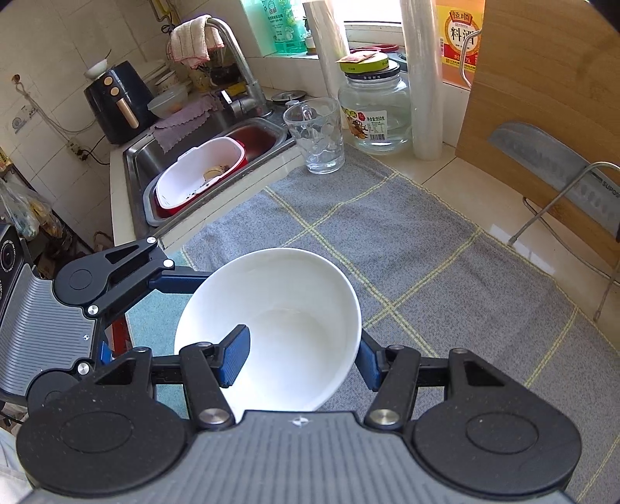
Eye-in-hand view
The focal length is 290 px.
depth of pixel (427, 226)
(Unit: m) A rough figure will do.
0.31m
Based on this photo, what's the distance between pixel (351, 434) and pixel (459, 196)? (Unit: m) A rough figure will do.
0.36m
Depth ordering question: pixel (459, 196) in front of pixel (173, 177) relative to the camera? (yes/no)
yes
